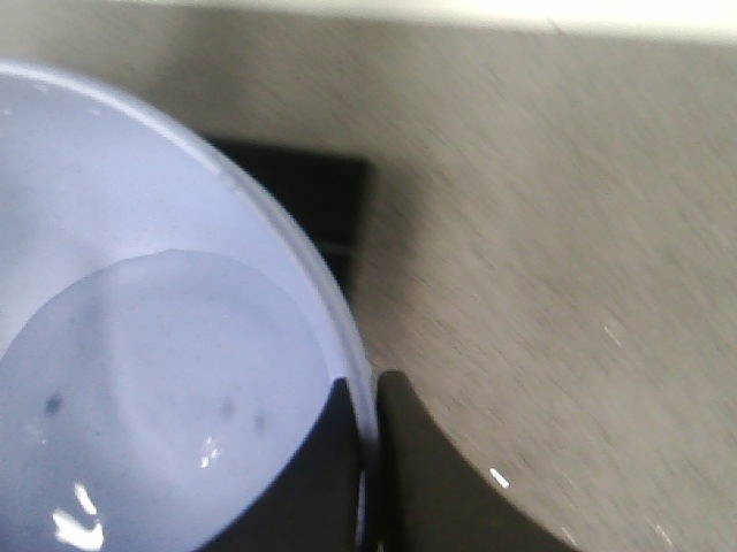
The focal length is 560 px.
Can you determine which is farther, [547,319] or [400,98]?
[400,98]

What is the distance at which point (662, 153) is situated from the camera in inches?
14.16

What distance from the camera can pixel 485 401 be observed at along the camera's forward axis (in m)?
0.328

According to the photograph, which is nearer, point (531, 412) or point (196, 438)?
point (196, 438)

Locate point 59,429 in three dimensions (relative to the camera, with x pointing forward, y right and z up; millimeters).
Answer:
(154, -85, -45)

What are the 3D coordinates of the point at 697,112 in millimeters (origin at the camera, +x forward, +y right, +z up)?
(362, 206, 97)

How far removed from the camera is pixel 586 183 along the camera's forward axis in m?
0.362

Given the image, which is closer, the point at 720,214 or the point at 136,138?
the point at 136,138

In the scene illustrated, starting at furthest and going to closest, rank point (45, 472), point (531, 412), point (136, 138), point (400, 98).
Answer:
point (400, 98), point (531, 412), point (45, 472), point (136, 138)

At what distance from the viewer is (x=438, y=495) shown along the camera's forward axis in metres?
0.072

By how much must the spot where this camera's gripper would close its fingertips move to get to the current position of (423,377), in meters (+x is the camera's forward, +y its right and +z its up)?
(0.223, 0.030, -0.037)

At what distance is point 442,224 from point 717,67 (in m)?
0.204

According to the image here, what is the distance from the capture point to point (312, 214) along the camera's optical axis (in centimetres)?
38.3

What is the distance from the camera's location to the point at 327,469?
79 millimetres

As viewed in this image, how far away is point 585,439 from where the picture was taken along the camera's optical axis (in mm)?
316

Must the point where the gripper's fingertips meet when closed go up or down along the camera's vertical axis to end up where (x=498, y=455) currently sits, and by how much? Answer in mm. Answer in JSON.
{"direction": "down", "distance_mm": 76}

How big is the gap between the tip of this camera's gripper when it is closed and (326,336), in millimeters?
30

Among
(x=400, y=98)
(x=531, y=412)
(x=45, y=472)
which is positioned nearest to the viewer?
(x=45, y=472)

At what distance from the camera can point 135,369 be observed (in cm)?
15.3

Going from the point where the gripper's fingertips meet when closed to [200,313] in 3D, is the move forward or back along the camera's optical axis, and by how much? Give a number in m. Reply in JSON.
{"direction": "forward", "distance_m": 0.033}

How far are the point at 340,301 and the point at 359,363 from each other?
0.060 ft

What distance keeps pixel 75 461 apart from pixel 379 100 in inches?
12.38

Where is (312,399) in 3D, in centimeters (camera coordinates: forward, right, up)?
(14.3, -1.5, -3.4)

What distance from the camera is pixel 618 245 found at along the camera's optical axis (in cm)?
34.8

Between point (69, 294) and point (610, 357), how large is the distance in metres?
0.284

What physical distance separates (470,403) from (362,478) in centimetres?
24.9

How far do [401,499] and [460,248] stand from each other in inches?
11.71
